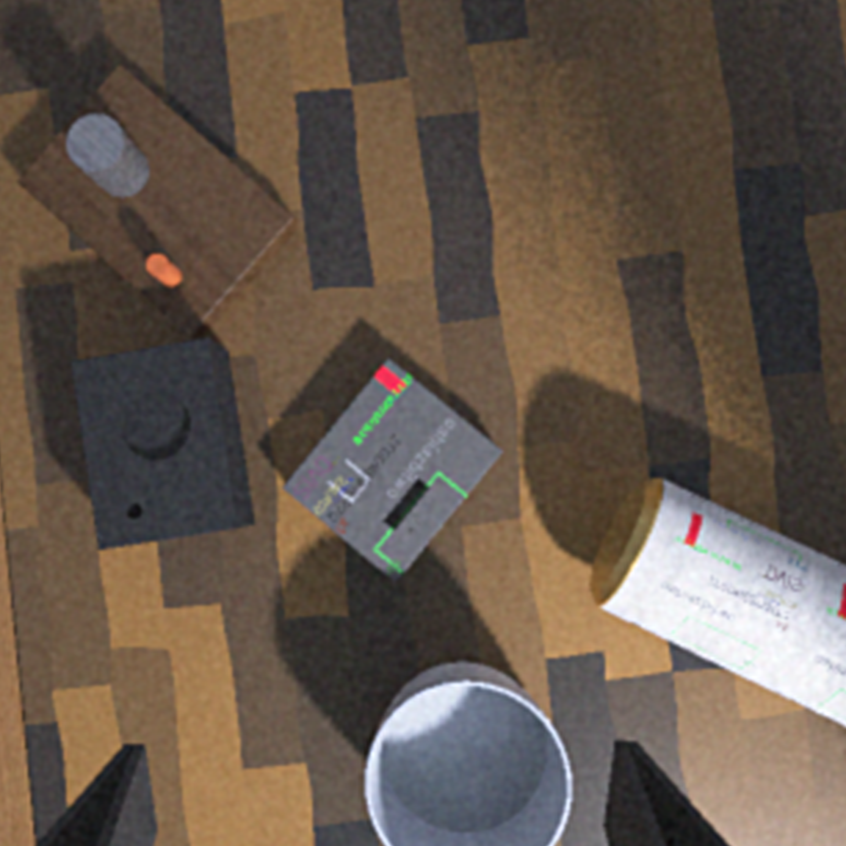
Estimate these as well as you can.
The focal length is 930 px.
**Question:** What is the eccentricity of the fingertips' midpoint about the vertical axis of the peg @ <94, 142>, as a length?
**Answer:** 21 centimeters

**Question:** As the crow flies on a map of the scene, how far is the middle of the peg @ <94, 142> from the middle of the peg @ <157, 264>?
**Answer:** 5 centimeters

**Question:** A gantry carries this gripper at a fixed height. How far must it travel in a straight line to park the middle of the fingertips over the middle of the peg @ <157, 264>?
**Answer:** 16 centimeters

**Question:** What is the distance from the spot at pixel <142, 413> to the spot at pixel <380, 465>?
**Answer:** 9 centimeters

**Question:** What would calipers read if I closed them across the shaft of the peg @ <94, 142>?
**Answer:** 2 centimeters

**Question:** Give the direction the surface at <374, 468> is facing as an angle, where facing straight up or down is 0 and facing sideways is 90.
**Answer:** 0°

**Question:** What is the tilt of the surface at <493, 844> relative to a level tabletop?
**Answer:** 86°

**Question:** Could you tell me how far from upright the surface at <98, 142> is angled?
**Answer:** 90°

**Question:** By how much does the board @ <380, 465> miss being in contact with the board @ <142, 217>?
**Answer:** 7 centimeters

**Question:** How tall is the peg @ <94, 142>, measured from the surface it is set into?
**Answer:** 3 centimeters

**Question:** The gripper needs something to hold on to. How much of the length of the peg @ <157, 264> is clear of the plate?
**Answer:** 2 centimeters

